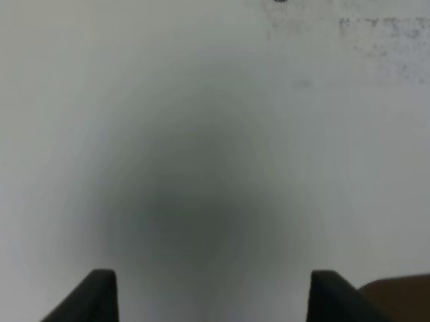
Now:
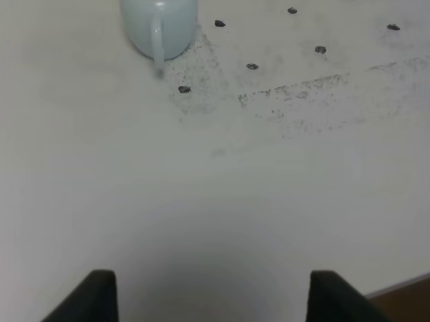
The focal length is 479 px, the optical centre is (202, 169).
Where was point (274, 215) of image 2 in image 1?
[349, 168]
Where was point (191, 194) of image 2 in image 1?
[265, 125]
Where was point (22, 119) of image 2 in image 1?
out of view
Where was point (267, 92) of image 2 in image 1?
[373, 22]
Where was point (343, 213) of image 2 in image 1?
[424, 182]
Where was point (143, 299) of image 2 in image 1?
[197, 227]
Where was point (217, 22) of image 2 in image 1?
out of view
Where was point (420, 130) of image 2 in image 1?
out of view
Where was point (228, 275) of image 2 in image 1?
[287, 222]
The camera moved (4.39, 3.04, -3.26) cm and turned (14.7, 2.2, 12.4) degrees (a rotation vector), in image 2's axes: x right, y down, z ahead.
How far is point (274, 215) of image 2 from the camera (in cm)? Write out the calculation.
In image 1: (349, 168)
Lens distortion: small
With the camera's turn undone = (349, 168) rotated by (-14.7, -2.2, -12.4) degrees = (342, 261)
Shift in x = 342 - 274 = 68 px
Pixels from centre = 342 - 202 = 140 px
Depth = (focal length * move right - pixels from centre * move ahead) / shift = (479 * 4.39 - 140 * (-3.26)) / 68 = (2102.81 - (-456.4)) / 68 = 2559.21 / 68 = 37.6 cm
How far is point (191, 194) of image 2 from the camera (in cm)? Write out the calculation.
In image 1: (265, 125)
Lens distortion: small
With the camera's turn undone = (265, 125) rotated by (-14.7, -2.2, -12.4) degrees = (249, 237)
Shift in x = 249 - 191 = 58 px
Pixels from centre = 249 - 202 = 47 px
Depth = (focal length * move right - pixels from centre * move ahead) / shift = (479 * 4.39 - 47 * (-3.26)) / 58 = (2102.81 - (-153.22)) / 58 = 2256.03 / 58 = 38.9 cm
